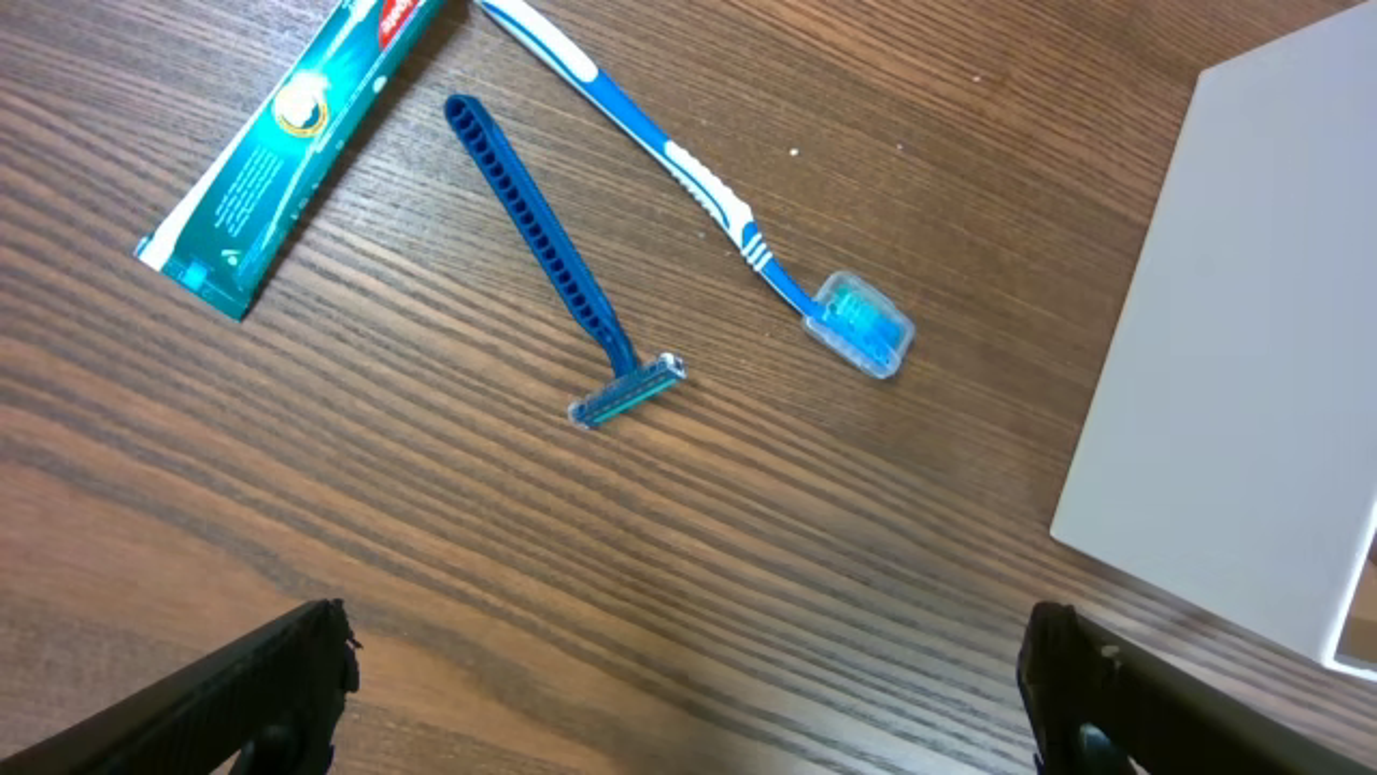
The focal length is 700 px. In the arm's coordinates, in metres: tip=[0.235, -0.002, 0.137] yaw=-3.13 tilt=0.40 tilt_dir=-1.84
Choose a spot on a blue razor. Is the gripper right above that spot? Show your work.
Blue razor: at (642, 379)
Going straight down, the gripper lands at: (638, 454)
Error right in the image ~ 0.001 m
Error up in the image ~ 0.027 m
Image right, in the arm's axes = (cos(yaw), sin(yaw)) = (cos(-3.13), sin(-3.13)) = (-1.000, -0.012)
Image up, in the arm's axes = (-sin(yaw), cos(yaw)) = (0.012, -1.000)
Move = error right * image right + error up * image up = 0.001 * (-1.000, -0.012) + 0.027 * (0.012, -1.000) = (-0.001, -0.027) m
New position = tip + move = (0.235, -0.002) + (-0.001, -0.027) = (0.234, -0.029) m
Distance to move = sqrt((-0.001)**2 + (-0.027)**2) = 0.027 m
Lined up (within 0.02 m)? 0.027 >= 0.02, so no
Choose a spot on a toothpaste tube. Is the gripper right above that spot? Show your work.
Toothpaste tube: at (211, 246)
Going straight down, the gripper lands at: (638, 454)
Error right in the image ~ -0.132 m
Error up in the image ~ 0.069 m
Image right, in the arm's axes = (cos(yaw), sin(yaw)) = (cos(-3.13), sin(-3.13)) = (-1.000, -0.012)
Image up, in the arm's axes = (-sin(yaw), cos(yaw)) = (0.012, -1.000)
Move = error right * image right + error up * image up = -0.132 * (-1.000, -0.012) + 0.069 * (0.012, -1.000) = (0.133, -0.067) m
New position = tip + move = (0.235, -0.002) + (0.133, -0.067) = (0.368, -0.069) m
Distance to move = sqrt(0.133**2 + (-0.067)**2) = 0.149 m
Lined up (within 0.02 m)? 0.149 >= 0.02, so no
